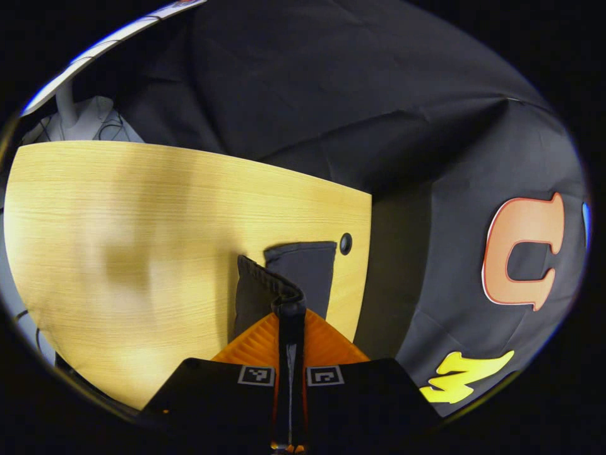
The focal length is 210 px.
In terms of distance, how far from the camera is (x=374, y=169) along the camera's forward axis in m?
0.534

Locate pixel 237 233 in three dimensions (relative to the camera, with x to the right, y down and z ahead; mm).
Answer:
(-88, 9, 260)

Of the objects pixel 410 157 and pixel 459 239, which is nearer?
pixel 459 239

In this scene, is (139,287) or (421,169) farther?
(421,169)

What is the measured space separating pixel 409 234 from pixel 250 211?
35.0 cm

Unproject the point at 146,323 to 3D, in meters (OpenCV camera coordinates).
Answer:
(-0.188, 0.131, 0.163)

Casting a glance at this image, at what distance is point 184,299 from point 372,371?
23.2cm

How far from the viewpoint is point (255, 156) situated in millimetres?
729

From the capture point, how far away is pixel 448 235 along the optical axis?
33.1cm

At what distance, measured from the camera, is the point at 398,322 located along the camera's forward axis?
16.06 inches

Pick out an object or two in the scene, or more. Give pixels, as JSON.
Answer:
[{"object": "cuff", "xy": [266, 281]}]

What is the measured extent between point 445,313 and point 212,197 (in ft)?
1.636

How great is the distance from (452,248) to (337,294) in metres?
0.288

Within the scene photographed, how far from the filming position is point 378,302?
0.485 m

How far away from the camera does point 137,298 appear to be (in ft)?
0.526

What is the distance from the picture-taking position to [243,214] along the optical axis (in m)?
0.265

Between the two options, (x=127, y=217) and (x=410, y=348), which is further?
(x=410, y=348)

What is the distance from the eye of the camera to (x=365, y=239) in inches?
21.10
